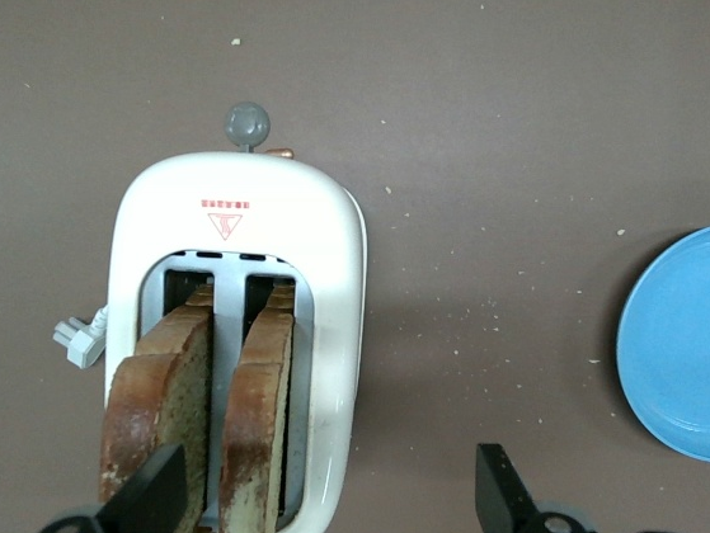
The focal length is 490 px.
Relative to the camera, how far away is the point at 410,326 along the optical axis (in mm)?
410

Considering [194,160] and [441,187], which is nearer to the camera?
[194,160]

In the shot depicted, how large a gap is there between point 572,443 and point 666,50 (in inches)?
13.18

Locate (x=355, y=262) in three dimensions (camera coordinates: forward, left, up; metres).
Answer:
(0.257, 0.000, 0.002)

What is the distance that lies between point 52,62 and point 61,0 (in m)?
0.048

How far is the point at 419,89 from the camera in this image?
1.293ft

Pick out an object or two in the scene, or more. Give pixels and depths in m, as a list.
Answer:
- blue plate [703,340]: 0.403 m
- white toaster [321,237]: 0.246 m

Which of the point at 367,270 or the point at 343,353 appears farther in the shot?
the point at 367,270

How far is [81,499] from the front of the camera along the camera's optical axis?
42.5 cm

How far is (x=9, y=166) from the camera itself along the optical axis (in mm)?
402

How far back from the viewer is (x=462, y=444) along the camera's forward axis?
41.9 centimetres

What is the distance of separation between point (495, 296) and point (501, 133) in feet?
0.436

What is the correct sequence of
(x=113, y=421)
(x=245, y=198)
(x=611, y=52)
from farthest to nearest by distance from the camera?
1. (x=611, y=52)
2. (x=245, y=198)
3. (x=113, y=421)

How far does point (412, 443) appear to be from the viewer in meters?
0.419

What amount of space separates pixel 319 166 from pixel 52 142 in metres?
0.217

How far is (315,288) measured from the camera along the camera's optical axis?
0.246 metres

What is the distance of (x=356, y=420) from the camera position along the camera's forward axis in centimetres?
41.8

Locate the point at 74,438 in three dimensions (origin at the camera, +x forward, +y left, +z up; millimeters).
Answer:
(421, 240, -147)
